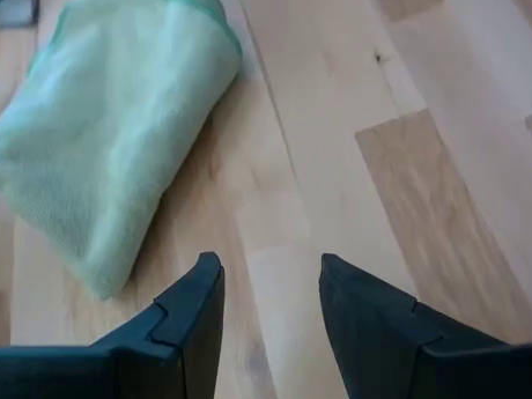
For the fingers to point straight at the light green towel at [85, 146], how much horizontal and vertical travel is needed, in inches?
4.4 inches left and 0.4 inches up

tcp to the light green towel at [85, 146] along the approach axis, how far
Measure in inches.
~6.1 inches

